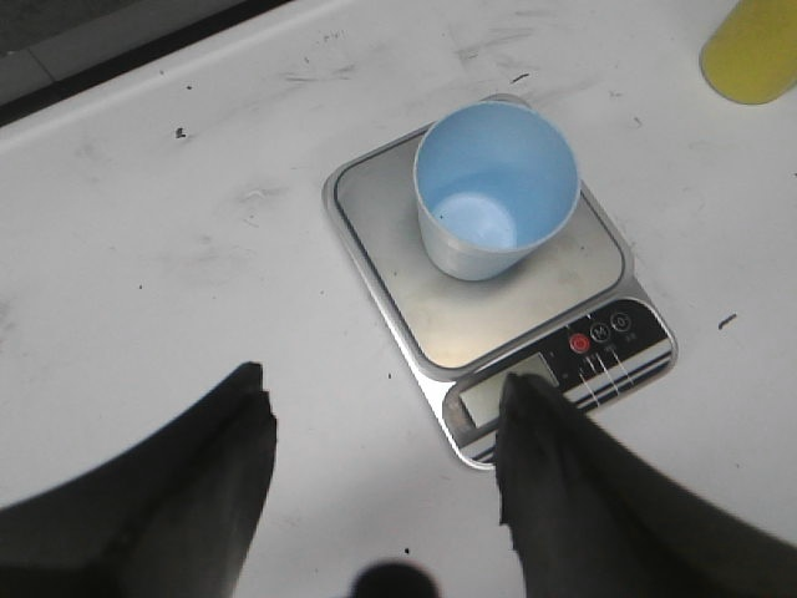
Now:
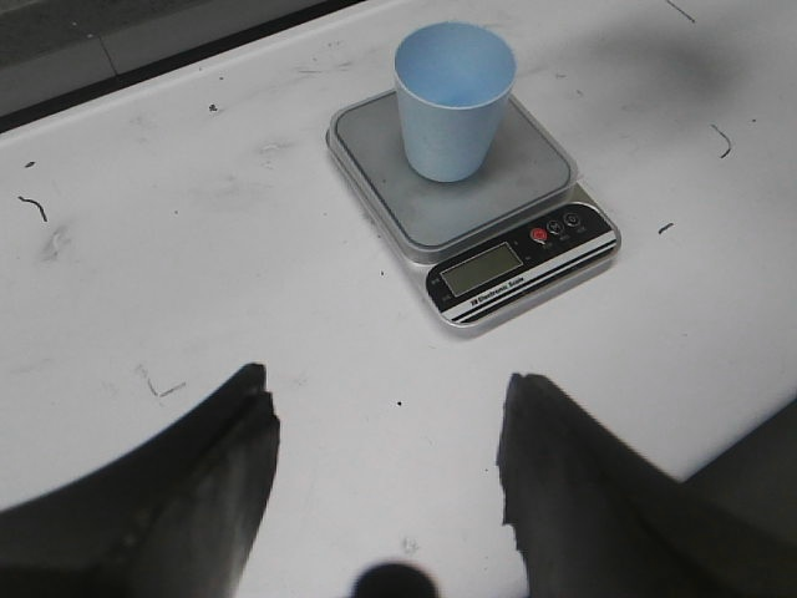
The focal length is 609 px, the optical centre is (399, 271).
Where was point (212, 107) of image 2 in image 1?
[179, 132]
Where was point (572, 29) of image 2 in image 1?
[632, 20]
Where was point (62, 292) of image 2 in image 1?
[8, 398]
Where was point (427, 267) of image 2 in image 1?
[444, 386]
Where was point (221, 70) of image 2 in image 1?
[188, 74]
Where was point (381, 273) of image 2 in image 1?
[388, 376]
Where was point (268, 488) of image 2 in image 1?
on the gripper
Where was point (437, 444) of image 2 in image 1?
out of view
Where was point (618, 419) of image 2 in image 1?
hidden
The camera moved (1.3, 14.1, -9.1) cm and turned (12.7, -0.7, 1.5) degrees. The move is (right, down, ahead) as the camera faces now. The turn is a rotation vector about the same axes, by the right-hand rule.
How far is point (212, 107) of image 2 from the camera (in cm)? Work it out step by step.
Same point in image 1: (179, 132)
Lens distortion: small
With the camera's turn undone = (179, 132) rotated by (-12.7, 0.7, -1.5) degrees = (191, 275)
Parallax in y = 275 - 107 = 168 px
Pixels from centre = 275 - 271 = 4 px
Depth = (focal length · move down - pixels from centre · move ahead) / parallax = (609 · 14.1 - 4 · (-9.1)) / 168 = (8586.9 - (-36.4)) / 168 = 8623.3 / 168 = 51.3 cm
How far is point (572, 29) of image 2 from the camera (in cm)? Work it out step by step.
Same point in image 1: (632, 20)
Lens distortion: small
With the camera's turn undone = (632, 20) rotated by (-12.7, 0.7, -1.5) degrees = (621, 161)
Parallax in y = 161 - 29 = 132 px
Pixels from centre = 161 - 271 = -110 px
Depth = (focal length · move down - pixels from centre · move ahead) / parallax = (609 · 14.1 - (-110) · (-9.1)) / 132 = (8586.9 - 1001) / 132 = 7585.9 / 132 = 57.5 cm
